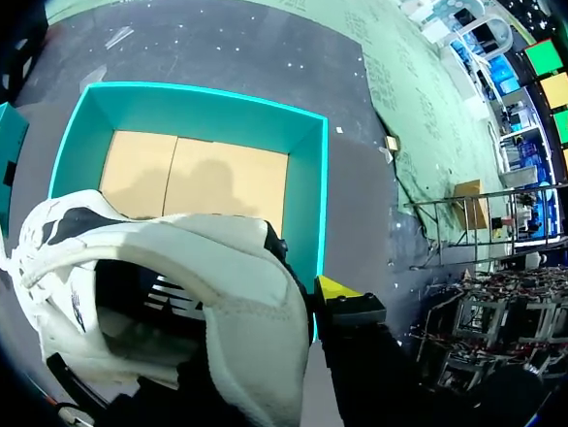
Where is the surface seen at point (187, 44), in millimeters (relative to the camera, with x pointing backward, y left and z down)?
(-953, 711, -1163)

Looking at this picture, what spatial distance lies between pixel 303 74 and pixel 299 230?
149.6cm

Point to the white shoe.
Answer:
(178, 261)

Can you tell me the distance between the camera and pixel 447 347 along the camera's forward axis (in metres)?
1.039

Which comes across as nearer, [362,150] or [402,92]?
[362,150]

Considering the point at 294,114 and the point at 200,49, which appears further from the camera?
the point at 200,49

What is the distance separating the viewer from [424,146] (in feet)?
5.816

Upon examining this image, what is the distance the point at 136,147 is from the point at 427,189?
2228 millimetres

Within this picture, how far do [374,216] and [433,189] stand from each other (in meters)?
1.904

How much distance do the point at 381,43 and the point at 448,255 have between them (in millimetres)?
2922

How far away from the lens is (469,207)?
1.605 m

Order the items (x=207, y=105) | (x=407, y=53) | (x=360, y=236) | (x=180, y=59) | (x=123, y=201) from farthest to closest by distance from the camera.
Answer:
(x=407, y=53) → (x=180, y=59) → (x=360, y=236) → (x=123, y=201) → (x=207, y=105)

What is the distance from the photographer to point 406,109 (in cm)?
175.7

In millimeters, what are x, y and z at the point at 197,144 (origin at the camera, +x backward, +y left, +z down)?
(-325, 154, -119)

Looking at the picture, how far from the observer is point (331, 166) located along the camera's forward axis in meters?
0.420

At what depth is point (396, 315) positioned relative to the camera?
4.718ft

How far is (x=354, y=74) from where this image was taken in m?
1.519

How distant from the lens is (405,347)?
146.8 centimetres
